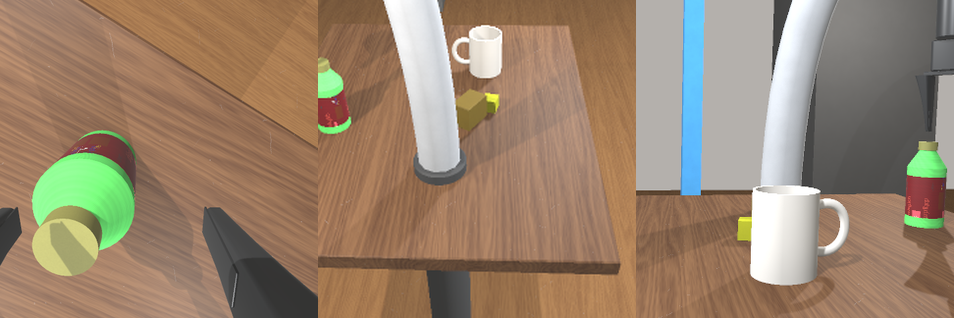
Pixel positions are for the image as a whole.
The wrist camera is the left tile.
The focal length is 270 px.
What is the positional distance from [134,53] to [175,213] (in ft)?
0.501

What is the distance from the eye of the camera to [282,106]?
86.8 cm

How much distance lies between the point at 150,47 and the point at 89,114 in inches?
3.01

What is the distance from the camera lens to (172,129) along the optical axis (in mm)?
241

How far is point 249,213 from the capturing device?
270 millimetres

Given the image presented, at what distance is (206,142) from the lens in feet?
0.808

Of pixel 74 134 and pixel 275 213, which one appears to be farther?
pixel 275 213

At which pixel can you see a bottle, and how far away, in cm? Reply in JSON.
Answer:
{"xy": [84, 203], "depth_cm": 13.1}

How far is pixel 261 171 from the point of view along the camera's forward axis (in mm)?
258

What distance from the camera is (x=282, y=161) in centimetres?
25.7

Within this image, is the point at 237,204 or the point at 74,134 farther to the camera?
the point at 237,204

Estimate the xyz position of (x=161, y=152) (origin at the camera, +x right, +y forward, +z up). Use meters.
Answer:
(0.002, 0.246, 0.006)

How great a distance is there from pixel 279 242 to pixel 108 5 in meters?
0.749

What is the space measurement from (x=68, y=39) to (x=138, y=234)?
0.190 meters

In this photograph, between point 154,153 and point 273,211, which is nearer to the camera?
point 154,153

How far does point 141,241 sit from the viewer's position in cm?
27.1

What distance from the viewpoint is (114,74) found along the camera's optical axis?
0.735 feet

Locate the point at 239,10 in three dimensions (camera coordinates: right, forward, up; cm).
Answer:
(23.0, 78.0, 42.4)
